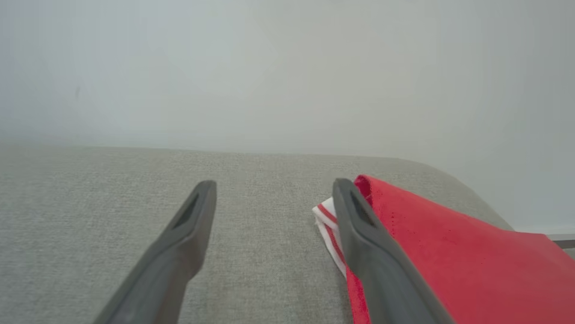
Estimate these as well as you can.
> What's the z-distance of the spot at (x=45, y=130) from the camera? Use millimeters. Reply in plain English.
It's about 397 millimetres away.
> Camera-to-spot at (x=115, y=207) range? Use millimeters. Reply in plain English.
It's 200 millimetres away.
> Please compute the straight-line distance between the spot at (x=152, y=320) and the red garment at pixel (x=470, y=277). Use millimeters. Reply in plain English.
Approximately 166 millimetres.
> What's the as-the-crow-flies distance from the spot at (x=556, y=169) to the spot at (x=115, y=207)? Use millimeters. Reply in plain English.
It's about 723 millimetres.
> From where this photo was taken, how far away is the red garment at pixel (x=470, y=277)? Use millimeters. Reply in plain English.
158 millimetres.
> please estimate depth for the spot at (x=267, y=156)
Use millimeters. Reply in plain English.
Estimated at 305 millimetres.
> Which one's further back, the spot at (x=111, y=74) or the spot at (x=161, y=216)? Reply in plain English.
The spot at (x=111, y=74).
